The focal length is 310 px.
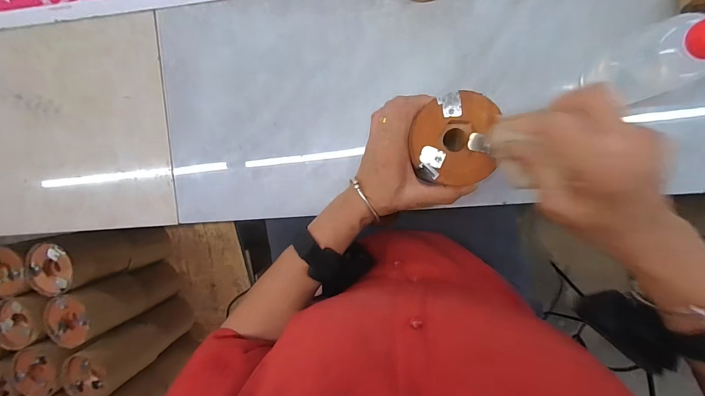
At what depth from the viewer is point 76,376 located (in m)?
0.49

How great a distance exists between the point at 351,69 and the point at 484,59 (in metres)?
0.15

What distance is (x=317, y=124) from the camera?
37.2cm

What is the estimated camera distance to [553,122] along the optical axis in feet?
0.63

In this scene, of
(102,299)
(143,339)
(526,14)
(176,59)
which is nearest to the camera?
(526,14)

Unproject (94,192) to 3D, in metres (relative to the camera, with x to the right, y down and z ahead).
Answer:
(-0.342, -0.007, 0.404)

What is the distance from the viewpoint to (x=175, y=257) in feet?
2.29

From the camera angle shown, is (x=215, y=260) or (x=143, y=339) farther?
(x=215, y=260)

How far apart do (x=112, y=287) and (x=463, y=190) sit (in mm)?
596

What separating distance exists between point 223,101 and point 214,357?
11.17 inches

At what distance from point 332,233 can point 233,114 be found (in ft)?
0.65

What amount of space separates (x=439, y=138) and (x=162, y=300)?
0.65 metres

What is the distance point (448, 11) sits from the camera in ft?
1.13

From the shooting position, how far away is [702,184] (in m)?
0.34

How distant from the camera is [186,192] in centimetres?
38.7

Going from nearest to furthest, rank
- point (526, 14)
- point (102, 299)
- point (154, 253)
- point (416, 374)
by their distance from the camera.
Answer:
point (416, 374)
point (526, 14)
point (102, 299)
point (154, 253)

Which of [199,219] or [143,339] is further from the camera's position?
[143,339]

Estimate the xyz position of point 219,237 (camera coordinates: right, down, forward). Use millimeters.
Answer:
(-295, 87, 675)

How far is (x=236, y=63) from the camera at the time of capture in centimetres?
37.2

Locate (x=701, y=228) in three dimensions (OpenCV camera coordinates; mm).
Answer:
(1161, 102, 1015)

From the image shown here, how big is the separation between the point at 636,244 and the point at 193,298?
759 millimetres

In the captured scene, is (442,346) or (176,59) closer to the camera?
(442,346)

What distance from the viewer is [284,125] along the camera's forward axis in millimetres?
375
